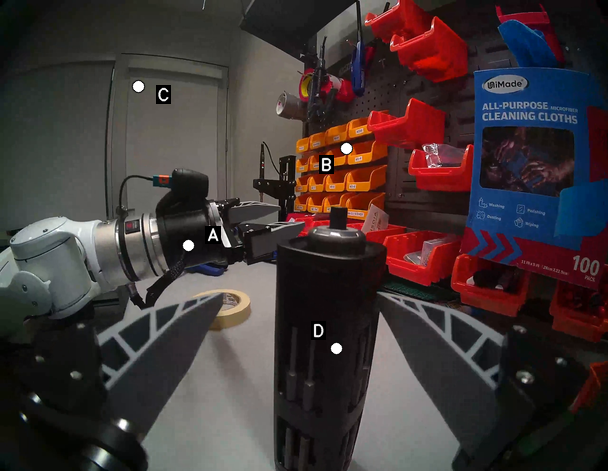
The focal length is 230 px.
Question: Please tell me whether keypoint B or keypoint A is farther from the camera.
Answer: Keypoint B

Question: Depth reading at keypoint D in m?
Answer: 0.113 m

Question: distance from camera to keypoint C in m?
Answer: 1.833 m

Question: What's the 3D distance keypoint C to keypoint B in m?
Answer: 2.300 m

